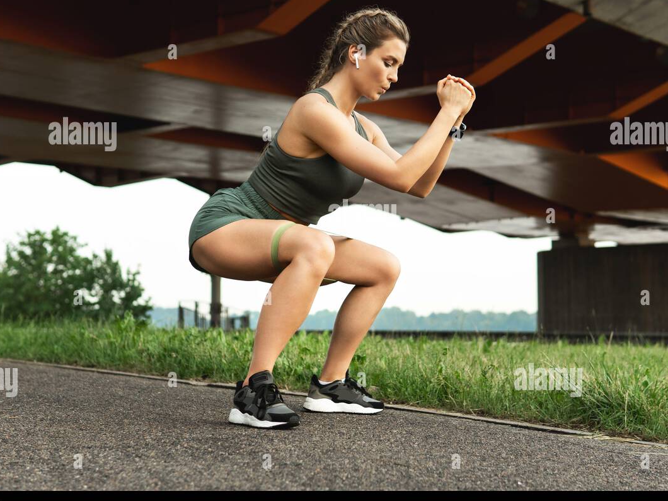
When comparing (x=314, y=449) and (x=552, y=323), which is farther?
(x=552, y=323)

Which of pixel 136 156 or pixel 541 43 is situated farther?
pixel 136 156

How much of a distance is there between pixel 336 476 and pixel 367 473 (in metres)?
0.12

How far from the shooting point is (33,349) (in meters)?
8.15

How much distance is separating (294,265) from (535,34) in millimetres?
10894

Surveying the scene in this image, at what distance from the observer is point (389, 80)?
3919mm

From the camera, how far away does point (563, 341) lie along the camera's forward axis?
42.7 ft

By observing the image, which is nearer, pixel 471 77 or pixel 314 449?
pixel 314 449

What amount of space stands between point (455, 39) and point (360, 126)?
11321mm

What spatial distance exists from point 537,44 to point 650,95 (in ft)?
11.0

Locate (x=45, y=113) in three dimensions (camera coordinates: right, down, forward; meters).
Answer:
(-6.05, -2.89, 18.09)

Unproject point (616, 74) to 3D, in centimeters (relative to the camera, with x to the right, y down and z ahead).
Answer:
(549, -343, 1640)

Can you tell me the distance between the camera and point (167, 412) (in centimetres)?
411

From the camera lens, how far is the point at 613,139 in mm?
18557

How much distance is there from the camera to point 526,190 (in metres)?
25.5

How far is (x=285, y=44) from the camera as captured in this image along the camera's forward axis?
49.8 ft

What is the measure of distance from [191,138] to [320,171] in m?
17.4

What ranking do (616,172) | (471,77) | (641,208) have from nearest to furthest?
(471,77)
(616,172)
(641,208)

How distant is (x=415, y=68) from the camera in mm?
15153

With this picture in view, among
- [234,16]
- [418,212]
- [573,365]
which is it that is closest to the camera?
[573,365]

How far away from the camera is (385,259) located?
4.15 m

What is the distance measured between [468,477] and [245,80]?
12.8 metres

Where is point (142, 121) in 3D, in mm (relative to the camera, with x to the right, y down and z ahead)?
(-4299, -2898, 19232)
